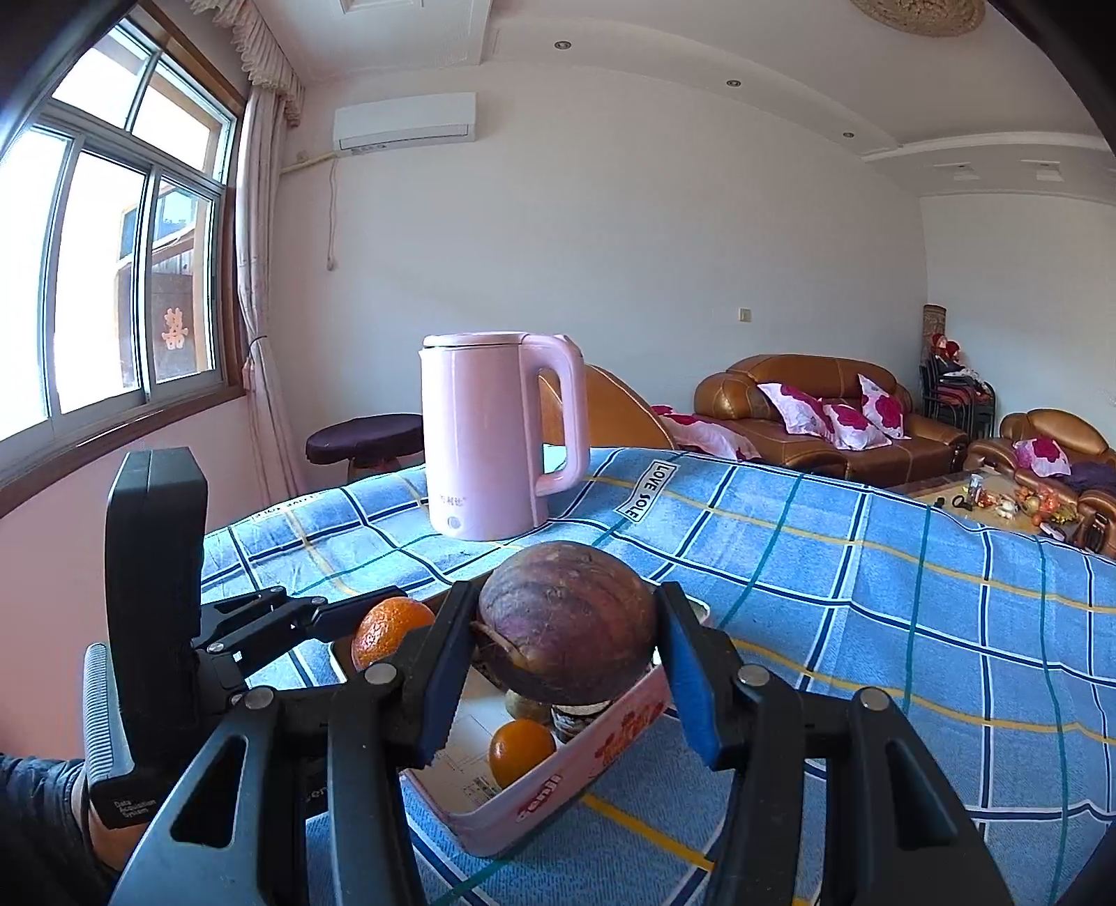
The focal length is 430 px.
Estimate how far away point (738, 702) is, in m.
0.067
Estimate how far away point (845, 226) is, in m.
2.452
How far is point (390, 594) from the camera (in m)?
0.203
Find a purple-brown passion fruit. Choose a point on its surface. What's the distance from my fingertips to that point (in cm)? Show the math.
Where the fingertips would meet: at (566, 598), depth ≈ 12.9 cm
Purple-brown passion fruit: at (569, 621), depth ≈ 9.5 cm
Ahead = object depth - fingertip depth = 9.5 - 12.9 = -3.4 cm
Right of the fingertips ≈ 0.0 cm
Down from the fingertips ≈ -0.4 cm
Straight-line distance = √(ahead² + right² + down²) = √((-3.4)² + 0.0² + (-0.4)²) = 3.4 cm
